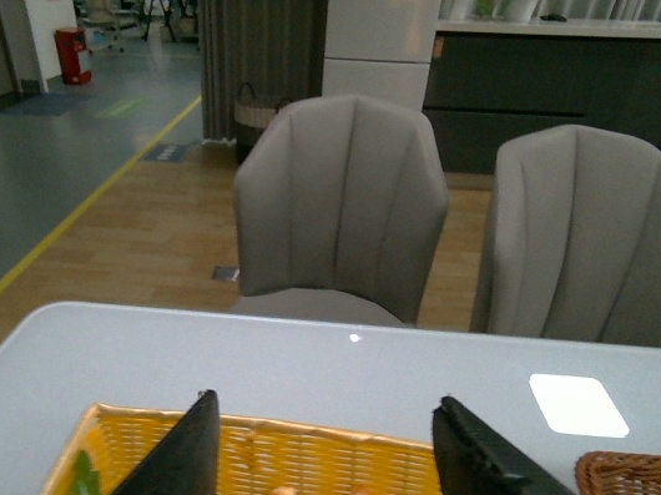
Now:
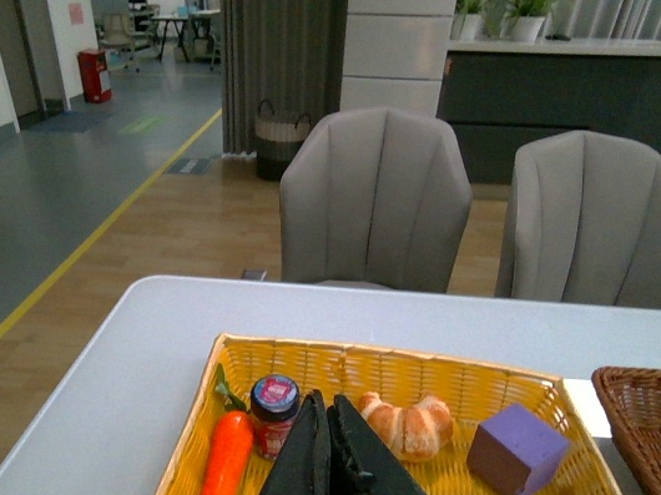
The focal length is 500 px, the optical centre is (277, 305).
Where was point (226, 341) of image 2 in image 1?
[100, 414]
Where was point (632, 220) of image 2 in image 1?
[631, 229]
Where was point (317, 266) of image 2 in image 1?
[276, 276]
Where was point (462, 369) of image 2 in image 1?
[405, 454]
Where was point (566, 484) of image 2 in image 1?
out of view
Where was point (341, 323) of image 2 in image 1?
[275, 367]
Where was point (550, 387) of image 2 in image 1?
hidden
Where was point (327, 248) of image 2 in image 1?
[287, 256]
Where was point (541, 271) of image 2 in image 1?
[526, 287]
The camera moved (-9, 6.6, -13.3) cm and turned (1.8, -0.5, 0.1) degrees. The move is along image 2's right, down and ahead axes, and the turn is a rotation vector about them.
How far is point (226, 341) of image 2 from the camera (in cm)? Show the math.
In image 1: (100, 414)
Lens distortion: small
Without the rotation = (100, 414) rotated by (-1.8, 0.5, -0.1) degrees = (104, 431)
Disparity in x = 104 - 226 = -122 px
Pixels from centre = 104 - 277 = -173 px
Depth = (focal length * move right - pixels from centre * move ahead) / disparity = (500 * (-9) - (-173) * (-13.3)) / (-122) = (-4500 - 2300.9) / (-122) = -6800.9 / (-122) = 55.7 cm
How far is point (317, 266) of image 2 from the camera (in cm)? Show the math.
In image 1: (276, 276)
Lens distortion: small
Without the rotation = (276, 276) rotated by (-1.8, 0.5, -0.1) degrees = (280, 292)
Disparity in x = 280 - 317 = -37 px
Pixels from centre = 280 - 277 = 3 px
Depth = (focal length * move right - pixels from centre * move ahead) / disparity = (500 * (-9) - 3 * (-13.3)) / (-37) = (-4500 - (-39.9)) / (-37) = -4460.1 / (-37) = 120.5 cm
